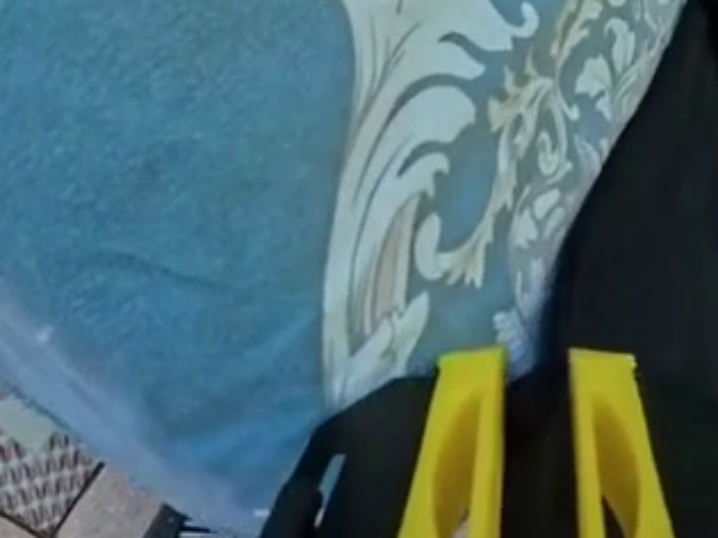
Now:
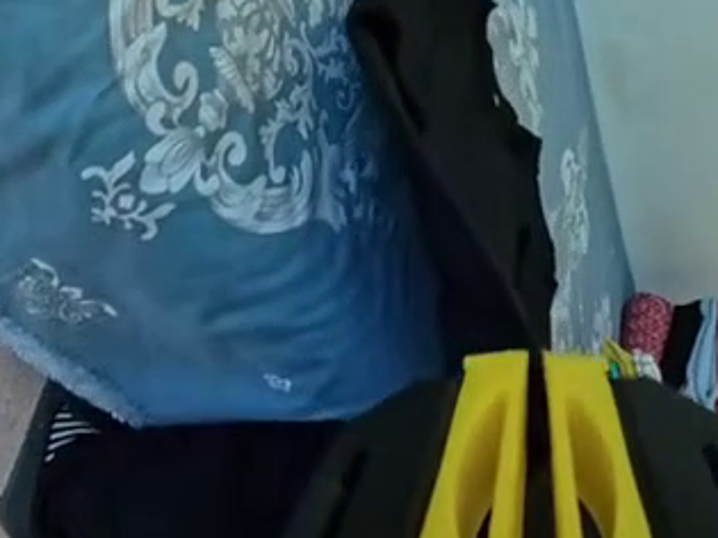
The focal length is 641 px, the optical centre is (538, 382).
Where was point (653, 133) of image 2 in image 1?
out of view
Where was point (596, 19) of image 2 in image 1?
out of view
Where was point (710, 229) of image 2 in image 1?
out of view
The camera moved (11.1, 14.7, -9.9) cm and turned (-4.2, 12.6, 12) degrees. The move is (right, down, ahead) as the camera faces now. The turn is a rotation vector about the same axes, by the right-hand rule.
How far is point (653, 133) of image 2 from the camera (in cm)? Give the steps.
Match in image 1: out of view, so can't triangulate
Estimated depth ≈ 143.0 cm
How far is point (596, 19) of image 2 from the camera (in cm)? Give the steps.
Match in image 1: out of view, so can't triangulate
Estimated depth ≈ 117.7 cm
